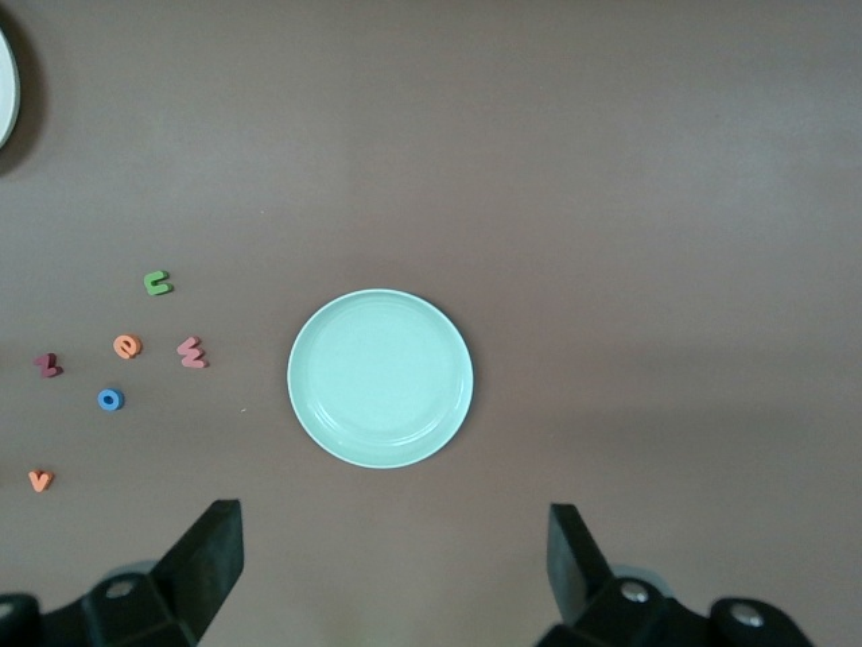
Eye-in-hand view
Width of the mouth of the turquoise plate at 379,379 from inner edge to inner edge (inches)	7
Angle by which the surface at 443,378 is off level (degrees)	13
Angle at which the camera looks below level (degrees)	80
